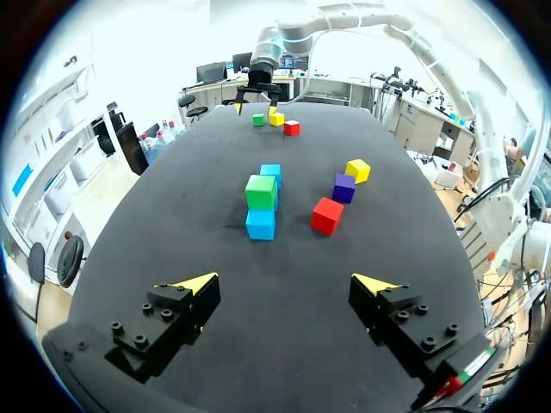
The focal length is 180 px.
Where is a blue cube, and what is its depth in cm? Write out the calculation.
Pixel: (261, 219)
Opposite edges: (245, 224), (275, 224)
Apparent size = 275 − 245 = 30 px
True size ≈ 3.3 cm
Distance = focal length × true size / apparent size = 180 × 3.3 / 30 = 19.8 cm
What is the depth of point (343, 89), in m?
2.31
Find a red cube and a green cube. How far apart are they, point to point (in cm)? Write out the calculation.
Red cube: pixel (328, 211), depth ≈ 21.4 cm
Green cube: pixel (261, 189), depth ≈ 19.7 cm
Offset across the image ≈ 8.2 cm
Depth offset = 21.4 − 19.7 = 1.7 cm
Straight-line distance = √(offset across the image² + depth offset²) = √(8.2² + 1.7²) = 8.4 cm
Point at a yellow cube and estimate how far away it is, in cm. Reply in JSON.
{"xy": [358, 169], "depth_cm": 27.5}
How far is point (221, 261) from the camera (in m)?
0.20
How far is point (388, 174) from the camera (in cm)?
32.3
